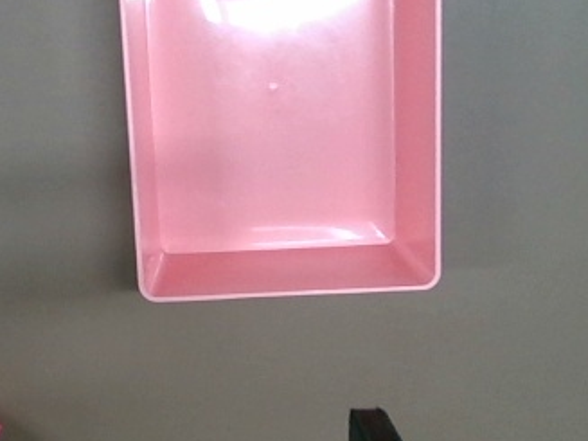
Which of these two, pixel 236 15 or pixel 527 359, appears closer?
pixel 236 15

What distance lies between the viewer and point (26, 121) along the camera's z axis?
606 mm

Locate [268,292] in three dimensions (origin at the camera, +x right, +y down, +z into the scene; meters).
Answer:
(-0.022, 0.057, 0.569)

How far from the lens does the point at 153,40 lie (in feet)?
1.98

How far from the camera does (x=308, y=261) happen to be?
633 millimetres

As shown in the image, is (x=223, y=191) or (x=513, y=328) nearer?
(x=223, y=191)

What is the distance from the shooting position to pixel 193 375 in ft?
2.24

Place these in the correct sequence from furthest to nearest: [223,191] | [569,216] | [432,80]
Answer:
[569,216] → [223,191] → [432,80]

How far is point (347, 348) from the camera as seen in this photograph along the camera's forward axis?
2.282 feet

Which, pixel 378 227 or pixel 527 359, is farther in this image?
pixel 527 359

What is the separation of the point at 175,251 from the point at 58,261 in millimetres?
112

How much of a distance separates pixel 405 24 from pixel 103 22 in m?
0.26

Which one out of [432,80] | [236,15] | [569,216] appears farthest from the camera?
[569,216]

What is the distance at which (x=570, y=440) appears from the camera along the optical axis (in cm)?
74.5

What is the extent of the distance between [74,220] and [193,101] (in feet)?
0.52

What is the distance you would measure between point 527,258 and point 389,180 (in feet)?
0.50

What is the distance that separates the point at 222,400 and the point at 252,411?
3.2 centimetres

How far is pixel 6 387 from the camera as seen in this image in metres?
0.67

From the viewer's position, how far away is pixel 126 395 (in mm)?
681

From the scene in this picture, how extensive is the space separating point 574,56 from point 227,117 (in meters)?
0.32

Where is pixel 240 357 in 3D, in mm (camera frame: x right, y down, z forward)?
(-54, 132, 685)

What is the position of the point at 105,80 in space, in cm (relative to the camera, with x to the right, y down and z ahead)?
(-17.0, -12.7, 60.7)

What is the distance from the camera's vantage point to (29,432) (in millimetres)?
679
